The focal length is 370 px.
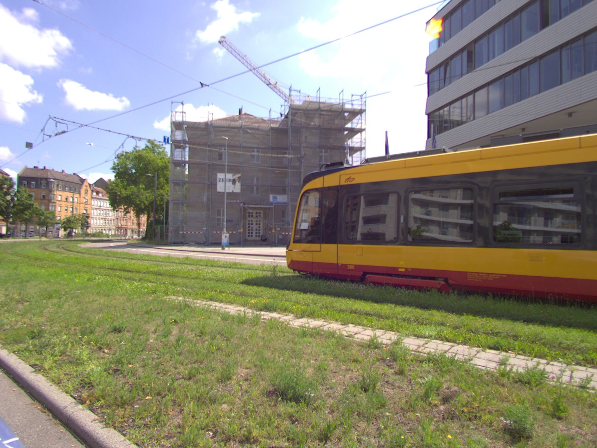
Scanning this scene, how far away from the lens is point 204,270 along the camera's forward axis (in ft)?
46.4

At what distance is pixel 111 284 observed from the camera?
922cm

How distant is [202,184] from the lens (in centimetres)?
3795

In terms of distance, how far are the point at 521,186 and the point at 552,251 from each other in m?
1.33

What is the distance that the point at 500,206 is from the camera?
26.4 feet

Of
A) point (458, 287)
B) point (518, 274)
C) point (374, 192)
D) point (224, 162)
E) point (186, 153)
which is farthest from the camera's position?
point (224, 162)

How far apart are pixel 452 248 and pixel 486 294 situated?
1.20 metres

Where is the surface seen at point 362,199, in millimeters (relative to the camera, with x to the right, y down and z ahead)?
(1677, -634, 9886)

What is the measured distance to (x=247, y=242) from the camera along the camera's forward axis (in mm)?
39279

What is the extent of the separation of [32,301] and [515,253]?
9.49 metres

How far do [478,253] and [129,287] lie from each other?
7.96m

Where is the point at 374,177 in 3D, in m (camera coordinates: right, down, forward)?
(1.95, -1.17, 9.70)

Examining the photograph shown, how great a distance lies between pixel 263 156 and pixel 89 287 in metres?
33.0

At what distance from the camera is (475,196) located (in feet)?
34.1

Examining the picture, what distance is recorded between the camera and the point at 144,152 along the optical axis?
211ft

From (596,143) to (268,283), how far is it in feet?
24.6

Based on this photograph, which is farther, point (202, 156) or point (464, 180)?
point (202, 156)

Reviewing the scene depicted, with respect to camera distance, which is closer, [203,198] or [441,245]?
[441,245]

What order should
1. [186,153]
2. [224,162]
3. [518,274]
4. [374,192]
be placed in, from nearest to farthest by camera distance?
[518,274], [374,192], [186,153], [224,162]

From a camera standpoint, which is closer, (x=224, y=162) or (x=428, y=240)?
(x=428, y=240)

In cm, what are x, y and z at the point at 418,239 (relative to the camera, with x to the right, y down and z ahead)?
(280, 35, 893)

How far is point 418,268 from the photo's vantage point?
8.86 metres

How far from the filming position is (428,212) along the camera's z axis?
29.1 ft
